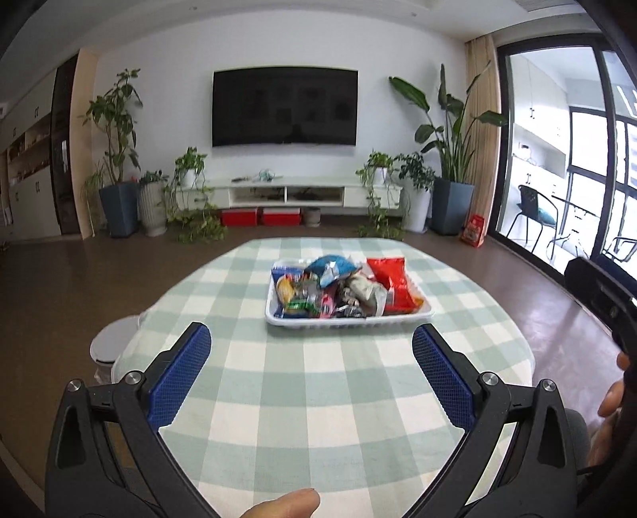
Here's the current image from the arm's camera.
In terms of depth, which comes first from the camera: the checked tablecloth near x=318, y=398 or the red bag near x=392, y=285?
checked tablecloth

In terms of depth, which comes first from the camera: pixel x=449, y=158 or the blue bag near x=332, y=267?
blue bag near x=332, y=267

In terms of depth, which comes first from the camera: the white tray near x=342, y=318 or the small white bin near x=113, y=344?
white tray

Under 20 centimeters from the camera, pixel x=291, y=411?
no

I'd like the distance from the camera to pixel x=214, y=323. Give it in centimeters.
38.0

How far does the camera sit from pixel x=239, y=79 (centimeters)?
175.9

